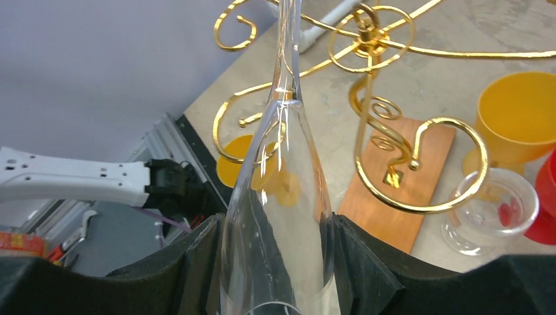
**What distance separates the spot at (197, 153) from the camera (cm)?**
about 66.8 centimetres

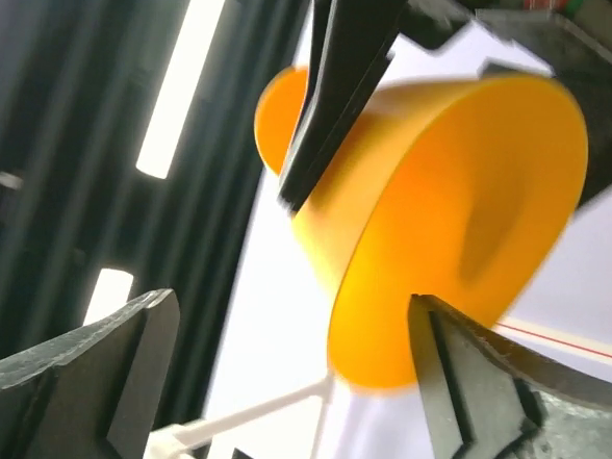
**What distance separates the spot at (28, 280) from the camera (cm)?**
about 298.0 centimetres

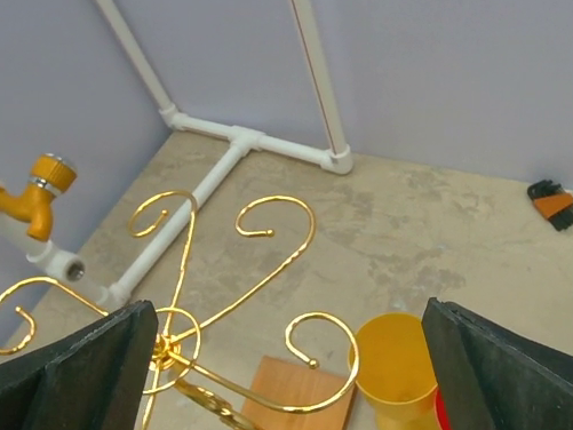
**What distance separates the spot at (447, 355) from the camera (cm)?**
about 12.6 centimetres

